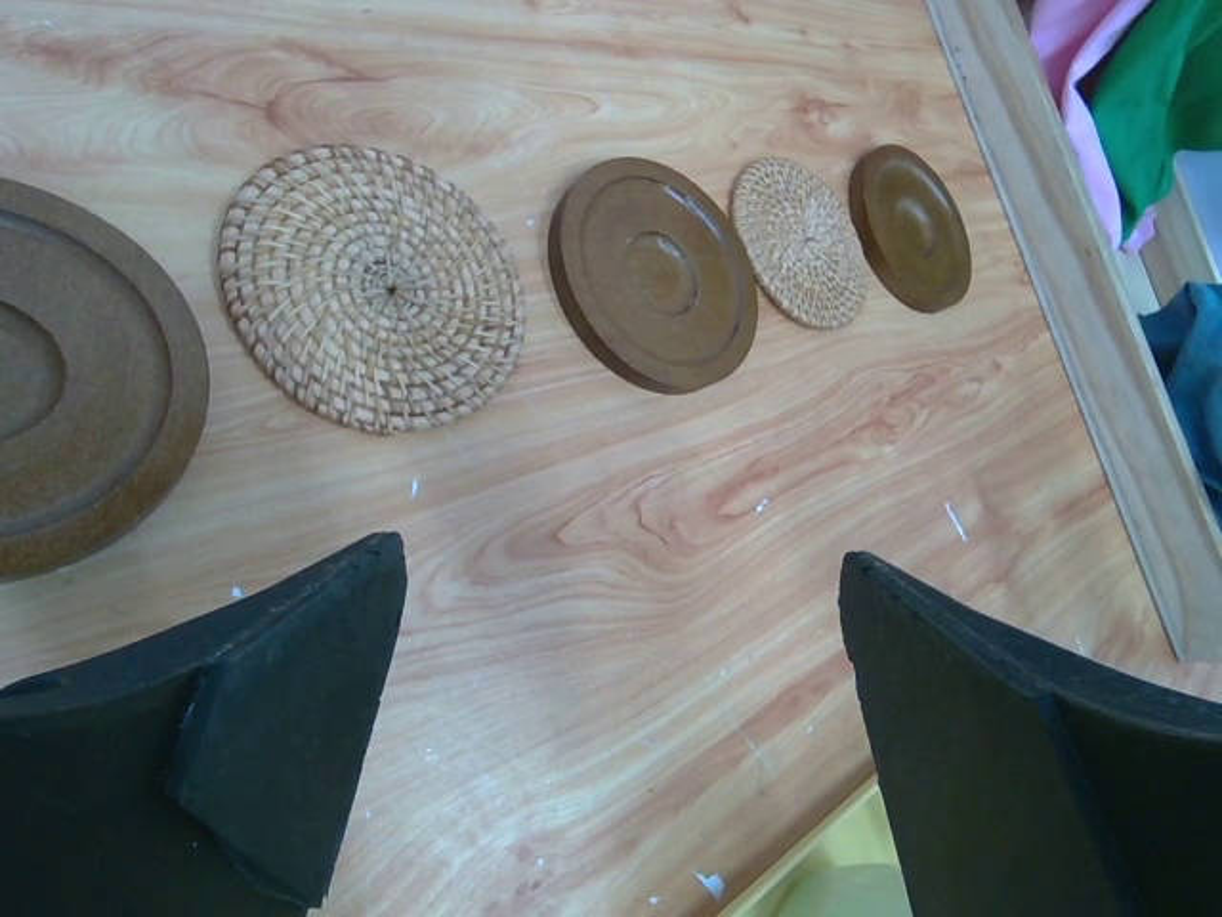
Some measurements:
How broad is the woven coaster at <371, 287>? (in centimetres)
10.7
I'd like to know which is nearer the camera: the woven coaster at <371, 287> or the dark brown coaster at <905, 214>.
woven coaster
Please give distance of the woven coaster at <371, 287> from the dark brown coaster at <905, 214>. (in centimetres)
35.2
